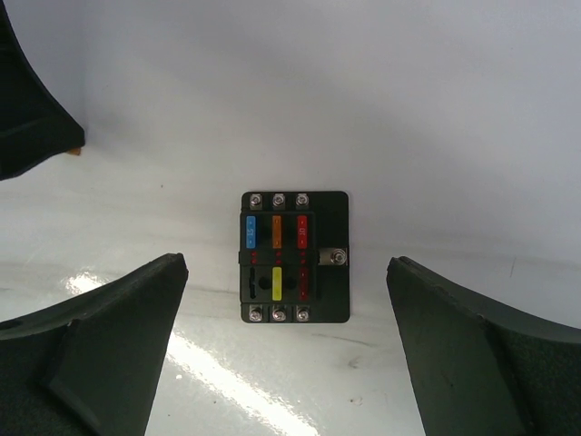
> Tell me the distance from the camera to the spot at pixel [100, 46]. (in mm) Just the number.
247
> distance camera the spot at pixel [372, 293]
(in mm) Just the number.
232
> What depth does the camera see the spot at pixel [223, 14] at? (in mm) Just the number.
246
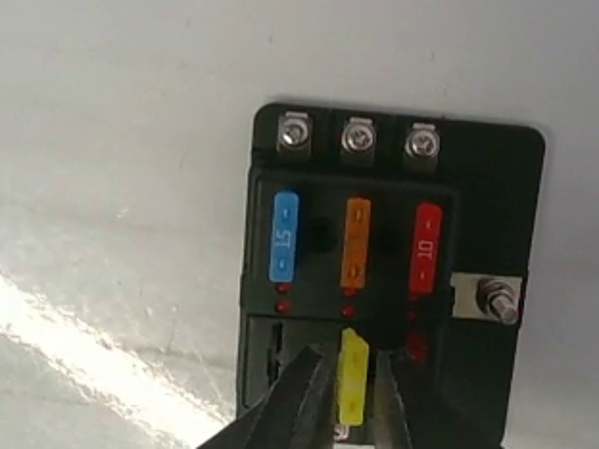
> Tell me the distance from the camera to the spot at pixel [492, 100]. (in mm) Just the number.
180
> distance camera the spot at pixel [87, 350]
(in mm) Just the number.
195
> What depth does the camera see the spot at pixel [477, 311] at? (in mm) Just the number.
184
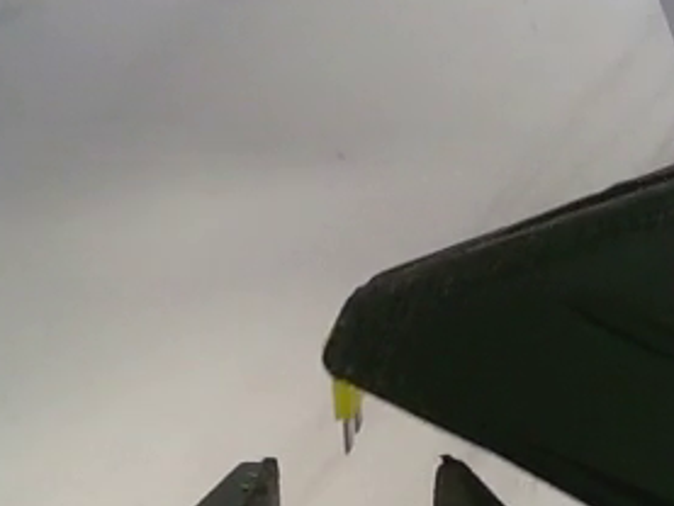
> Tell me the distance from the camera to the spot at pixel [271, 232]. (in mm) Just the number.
352
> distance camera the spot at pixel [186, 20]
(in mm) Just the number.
360
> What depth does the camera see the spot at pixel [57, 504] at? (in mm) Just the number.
264
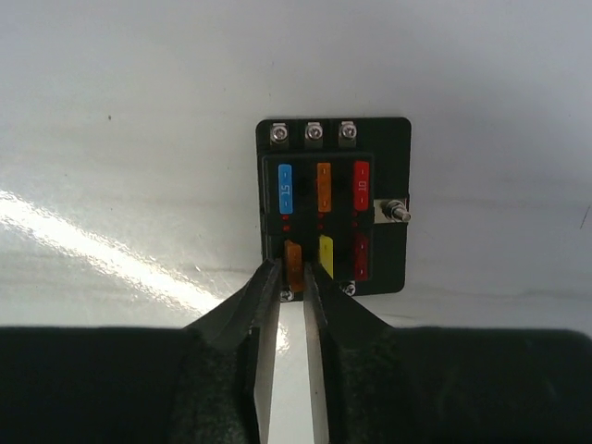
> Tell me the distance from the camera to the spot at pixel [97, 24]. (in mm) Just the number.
143
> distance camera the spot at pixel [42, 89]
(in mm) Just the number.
146
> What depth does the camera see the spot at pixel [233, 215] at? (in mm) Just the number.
167
